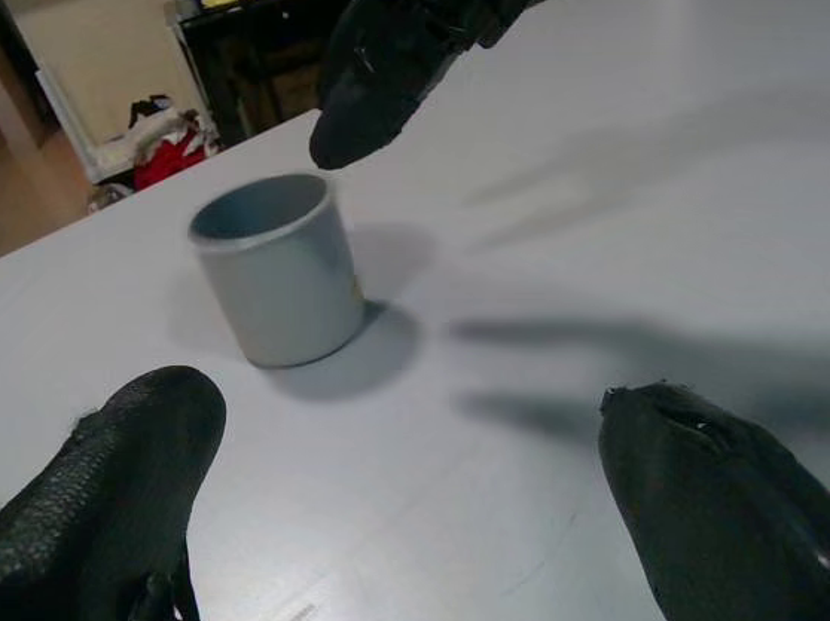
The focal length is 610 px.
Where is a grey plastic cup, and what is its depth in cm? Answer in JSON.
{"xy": [269, 241], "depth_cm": 27.7}
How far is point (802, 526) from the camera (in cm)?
6.2
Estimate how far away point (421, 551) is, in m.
0.218
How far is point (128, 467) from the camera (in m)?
0.071
